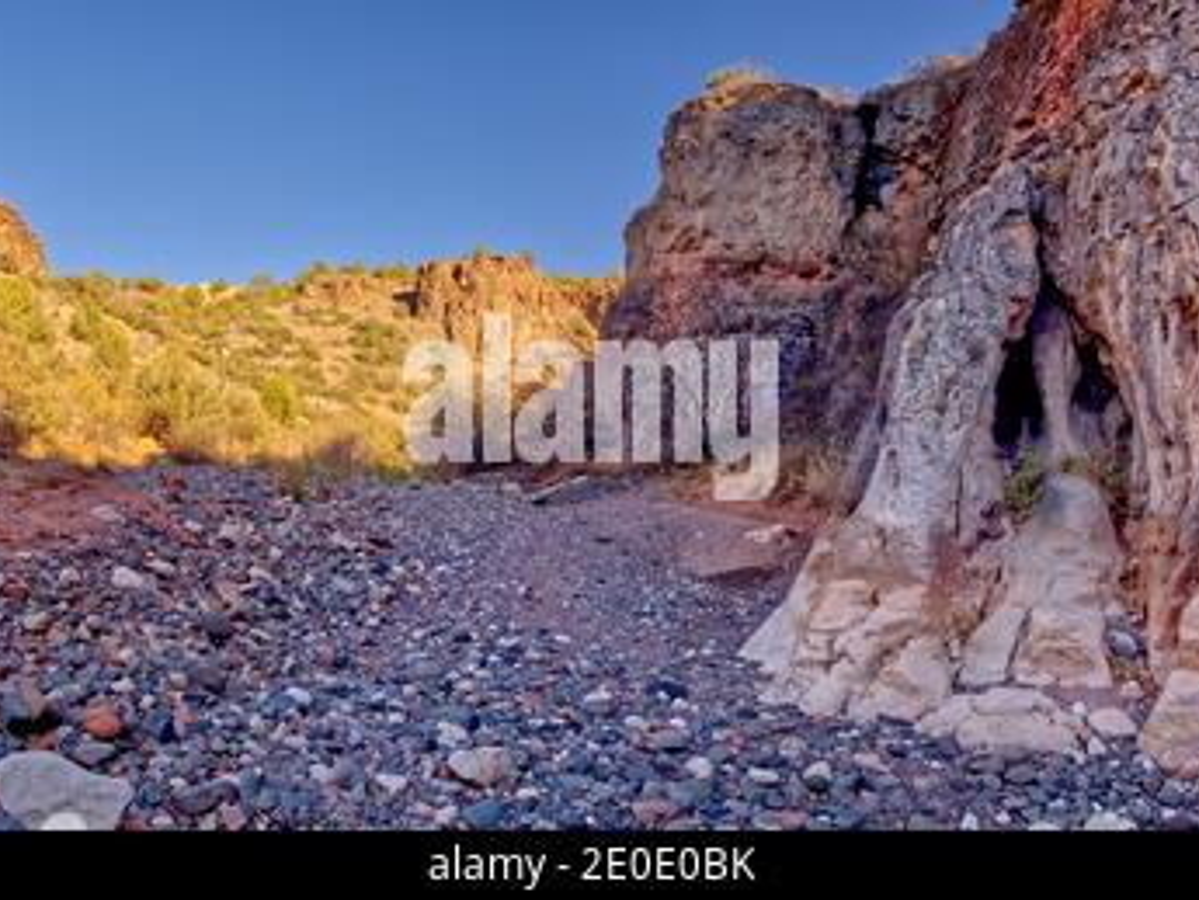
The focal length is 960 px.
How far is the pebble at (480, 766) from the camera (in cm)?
309.8
